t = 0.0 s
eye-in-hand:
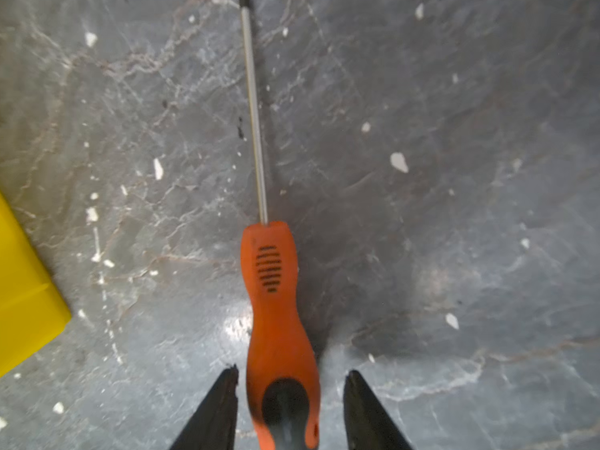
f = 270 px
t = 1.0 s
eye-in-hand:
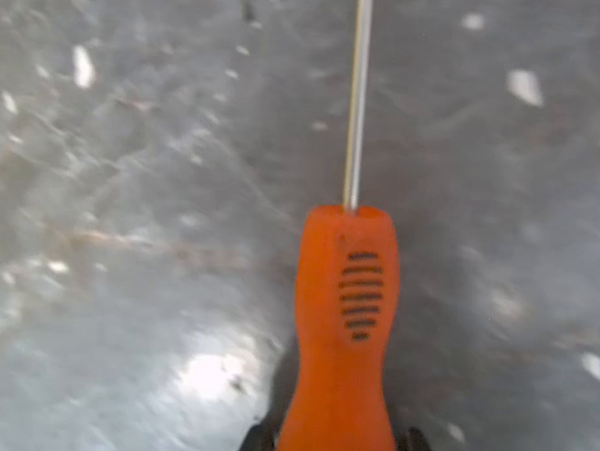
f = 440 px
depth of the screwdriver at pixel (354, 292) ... 7.7 cm
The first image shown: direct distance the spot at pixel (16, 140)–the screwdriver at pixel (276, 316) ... 12.1 cm
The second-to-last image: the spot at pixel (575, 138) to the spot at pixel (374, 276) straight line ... 6.8 cm
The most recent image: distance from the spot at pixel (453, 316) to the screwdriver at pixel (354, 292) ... 2.8 cm
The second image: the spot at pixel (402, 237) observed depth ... 8.8 cm
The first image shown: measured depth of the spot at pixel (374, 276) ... 9.8 cm
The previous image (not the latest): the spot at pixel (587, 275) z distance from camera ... 8.8 cm
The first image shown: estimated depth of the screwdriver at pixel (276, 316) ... 8.9 cm
